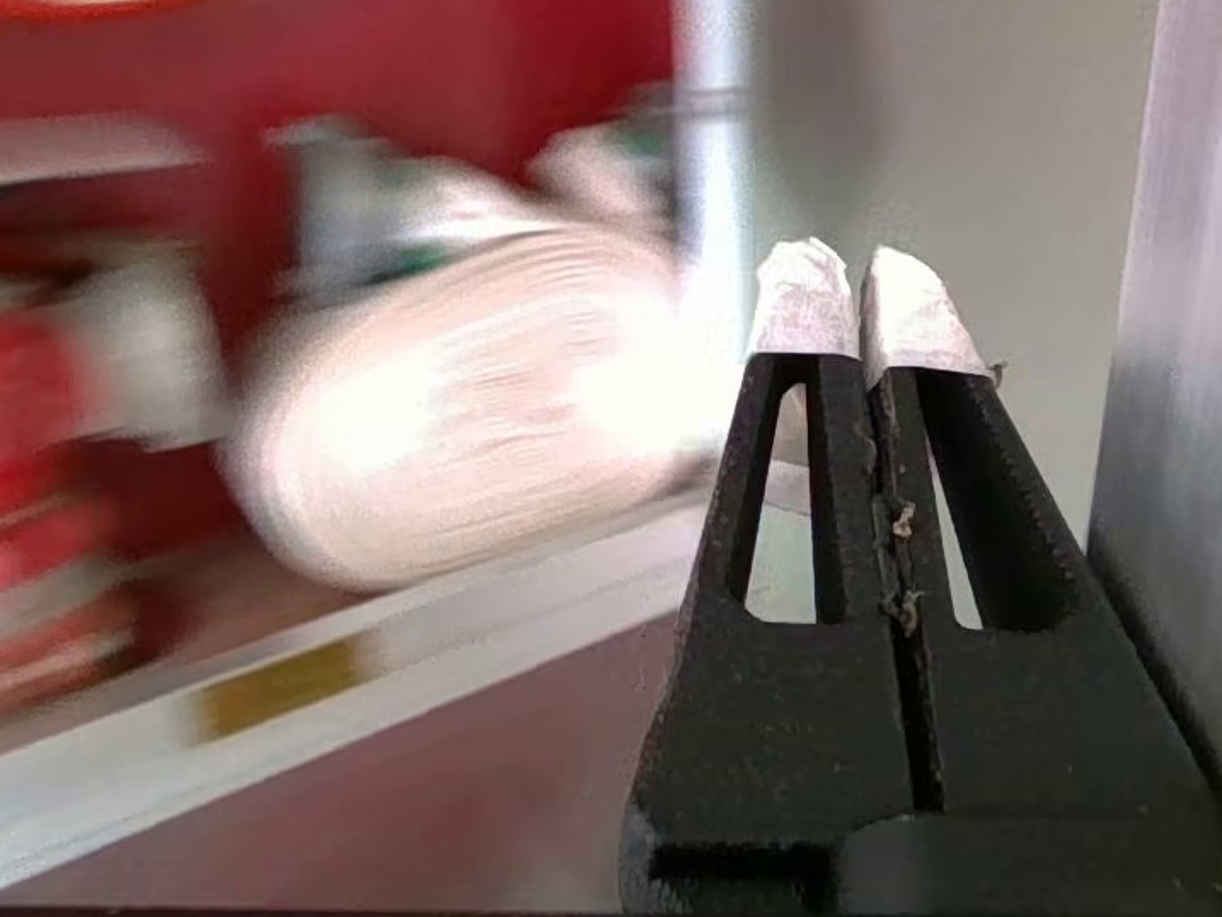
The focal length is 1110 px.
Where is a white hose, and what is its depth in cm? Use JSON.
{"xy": [462, 415], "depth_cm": 65.8}
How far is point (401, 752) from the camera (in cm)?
65.1
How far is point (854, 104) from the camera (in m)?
0.57
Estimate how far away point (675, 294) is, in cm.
71.5
